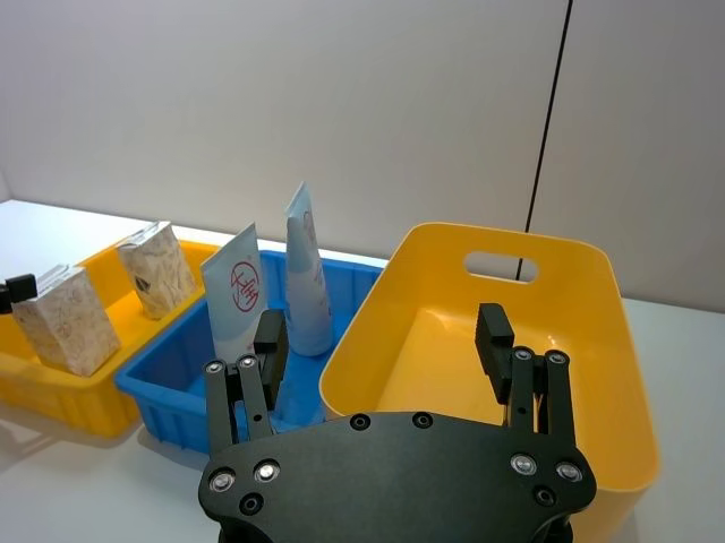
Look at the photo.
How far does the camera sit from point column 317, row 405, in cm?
39.3 cm
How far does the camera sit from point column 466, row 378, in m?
0.415 m
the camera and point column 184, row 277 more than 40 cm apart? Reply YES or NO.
YES
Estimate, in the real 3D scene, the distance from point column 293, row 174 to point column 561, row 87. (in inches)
13.6 in
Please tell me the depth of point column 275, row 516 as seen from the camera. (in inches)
3.9 in
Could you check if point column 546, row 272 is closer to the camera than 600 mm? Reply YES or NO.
YES
